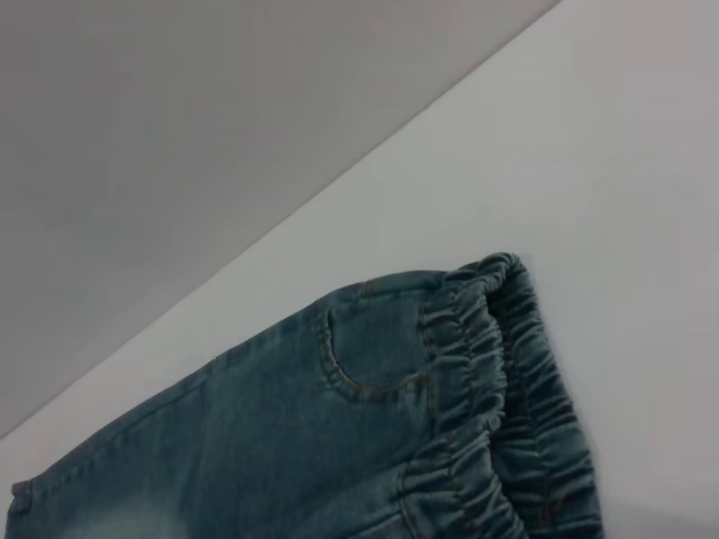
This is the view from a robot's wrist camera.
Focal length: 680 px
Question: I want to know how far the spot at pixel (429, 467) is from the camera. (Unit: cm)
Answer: About 28.0 cm

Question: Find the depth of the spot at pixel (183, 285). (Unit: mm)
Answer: About 559 mm

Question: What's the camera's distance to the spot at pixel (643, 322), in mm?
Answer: About 282 mm

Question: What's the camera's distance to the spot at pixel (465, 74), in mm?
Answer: About 443 mm

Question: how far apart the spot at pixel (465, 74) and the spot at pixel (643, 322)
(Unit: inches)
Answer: About 8.9 in

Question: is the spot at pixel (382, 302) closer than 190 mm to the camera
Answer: No

